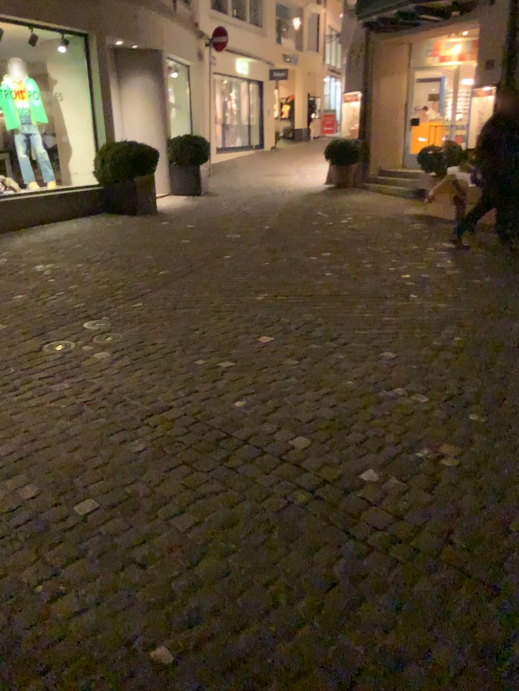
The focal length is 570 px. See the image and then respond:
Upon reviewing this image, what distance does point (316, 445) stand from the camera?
259 cm

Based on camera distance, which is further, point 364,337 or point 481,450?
point 364,337

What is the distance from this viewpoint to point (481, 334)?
395 centimetres

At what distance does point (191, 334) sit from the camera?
4.00 m

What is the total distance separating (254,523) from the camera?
2.08 metres

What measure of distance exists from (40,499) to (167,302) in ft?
8.83

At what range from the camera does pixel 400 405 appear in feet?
9.71

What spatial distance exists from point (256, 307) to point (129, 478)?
2.43m

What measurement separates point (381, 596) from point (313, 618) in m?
0.23

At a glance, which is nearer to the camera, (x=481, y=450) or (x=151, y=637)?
(x=151, y=637)

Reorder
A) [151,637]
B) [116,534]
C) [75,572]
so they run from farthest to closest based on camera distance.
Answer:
[116,534] > [75,572] > [151,637]

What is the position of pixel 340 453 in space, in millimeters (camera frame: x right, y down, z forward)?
(364, 512, 2523)

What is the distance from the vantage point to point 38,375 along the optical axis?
3.39 m

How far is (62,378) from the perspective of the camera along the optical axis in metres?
3.34

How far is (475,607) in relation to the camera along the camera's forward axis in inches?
67.6

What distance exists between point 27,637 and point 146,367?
198 cm

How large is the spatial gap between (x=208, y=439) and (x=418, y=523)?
1.02 meters

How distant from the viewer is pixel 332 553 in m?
1.93

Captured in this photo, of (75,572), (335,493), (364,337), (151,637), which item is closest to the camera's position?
(151,637)

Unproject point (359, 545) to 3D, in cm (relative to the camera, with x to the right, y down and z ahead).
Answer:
(35, 72, 197)

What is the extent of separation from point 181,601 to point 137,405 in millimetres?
1395

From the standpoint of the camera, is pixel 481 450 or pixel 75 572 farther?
pixel 481 450

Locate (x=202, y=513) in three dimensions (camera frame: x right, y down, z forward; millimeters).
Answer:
(-209, 656, 2135)
